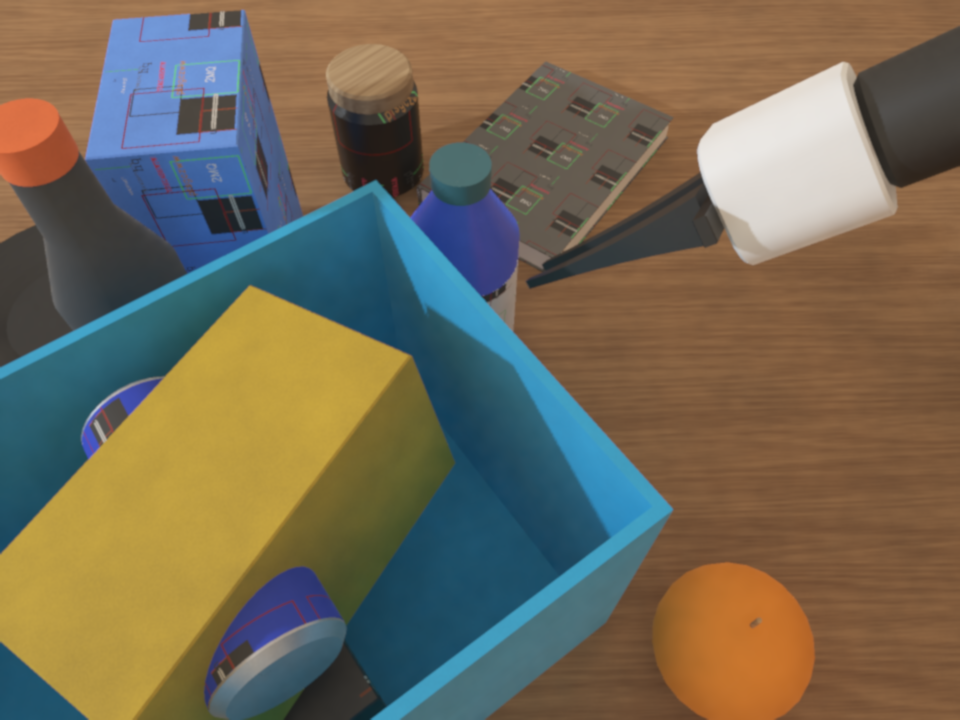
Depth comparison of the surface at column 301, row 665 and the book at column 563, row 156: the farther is the book at column 563, row 156.
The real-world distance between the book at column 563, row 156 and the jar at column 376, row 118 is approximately 6 inches.
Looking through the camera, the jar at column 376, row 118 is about 20 inches away.
